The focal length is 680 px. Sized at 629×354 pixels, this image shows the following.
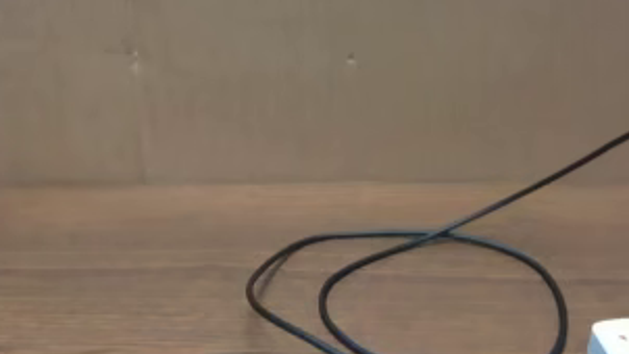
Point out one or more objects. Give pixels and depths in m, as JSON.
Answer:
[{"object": "brown wall", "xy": [271, 5], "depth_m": 0.579}]

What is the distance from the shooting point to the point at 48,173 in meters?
0.641

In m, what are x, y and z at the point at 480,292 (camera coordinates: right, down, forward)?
(0.111, 0.078, 0.462)

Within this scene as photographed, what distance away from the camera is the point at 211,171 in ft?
2.086

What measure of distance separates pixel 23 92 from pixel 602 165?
0.532 meters

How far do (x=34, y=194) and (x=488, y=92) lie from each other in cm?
42.4

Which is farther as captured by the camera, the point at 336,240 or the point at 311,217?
the point at 311,217

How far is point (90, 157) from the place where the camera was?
2.076 ft

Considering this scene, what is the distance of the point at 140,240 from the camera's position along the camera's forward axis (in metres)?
0.533

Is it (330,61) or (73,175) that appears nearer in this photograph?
(330,61)

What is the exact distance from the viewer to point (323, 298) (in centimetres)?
45.1

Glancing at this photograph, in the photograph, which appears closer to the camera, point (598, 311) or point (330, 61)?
point (598, 311)

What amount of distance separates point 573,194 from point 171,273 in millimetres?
353

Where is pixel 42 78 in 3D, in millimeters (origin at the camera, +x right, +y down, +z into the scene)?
(-249, -90, 606)

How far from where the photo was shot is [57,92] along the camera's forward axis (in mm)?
610

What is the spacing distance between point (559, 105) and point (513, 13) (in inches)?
3.62

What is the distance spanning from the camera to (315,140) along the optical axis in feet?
2.046

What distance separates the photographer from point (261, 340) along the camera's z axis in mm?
413
